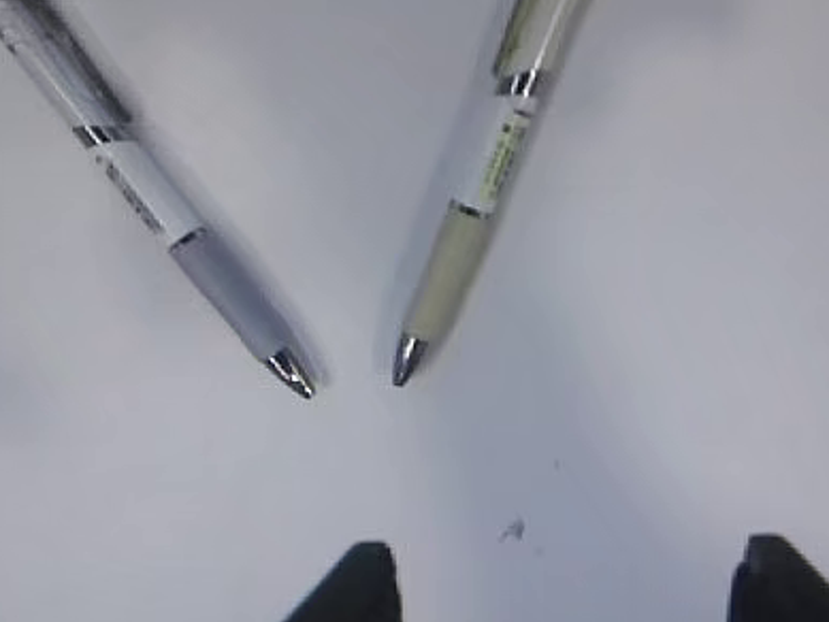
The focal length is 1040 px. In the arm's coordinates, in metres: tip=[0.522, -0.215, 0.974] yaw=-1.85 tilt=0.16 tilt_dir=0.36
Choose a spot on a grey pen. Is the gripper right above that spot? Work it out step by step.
Grey pen: at (22, 15)
Going straight down, the gripper lands at: (606, 252)
Gap right in the image ≈ -0.158 m
Gap up in the image ≈ 0.060 m
Image right, in the arm's axes = (cos(yaw), sin(yaw)) = (cos(-1.85), sin(-1.85)) = (-0.276, -0.961)
Image up, in the arm's axes = (-sin(yaw), cos(yaw)) = (0.961, -0.276)
Move = gap right · image right + gap up · image up = -0.158 · (-0.276, -0.961) + 0.060 · (0.961, -0.276) = (0.101, 0.135) m
Goal = tip + move = (0.522, -0.215) + (0.101, 0.135) = (0.623, -0.080) m
Length of the move = √(0.101² + 0.135²) = 0.169 m
Lined up (within 0.02 m)? 0.169 ≥ 0.02, so no
